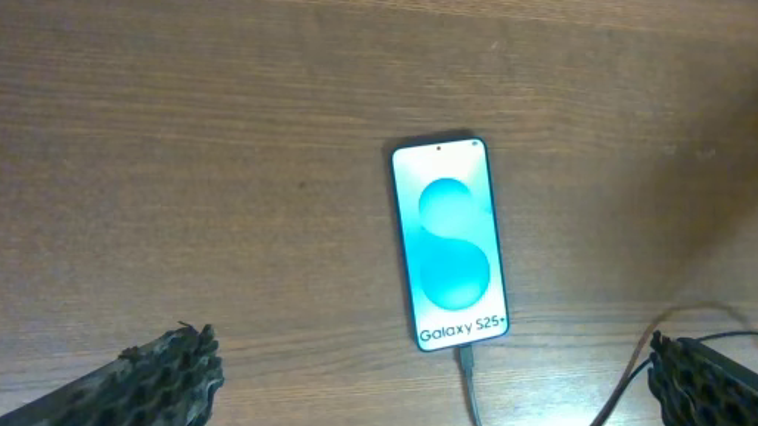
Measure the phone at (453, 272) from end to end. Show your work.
Physical span: about 15.8 cm
Edge pixels: (436, 141), (463, 344)
Span in the image = sqrt((463 - 436)^2 + (344 - 141)^2) = 205 px
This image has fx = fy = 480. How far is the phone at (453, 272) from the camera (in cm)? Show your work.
Distance = focal length * physical span / span in the image = 480 * 15.8 / 205 = 37.0 cm
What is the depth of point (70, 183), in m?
0.315
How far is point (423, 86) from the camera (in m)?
0.369
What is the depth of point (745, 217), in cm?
44.2
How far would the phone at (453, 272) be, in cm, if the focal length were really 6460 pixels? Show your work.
Distance = focal length * physical span / span in the image = 6460 * 15.8 / 205 = 497.9 cm
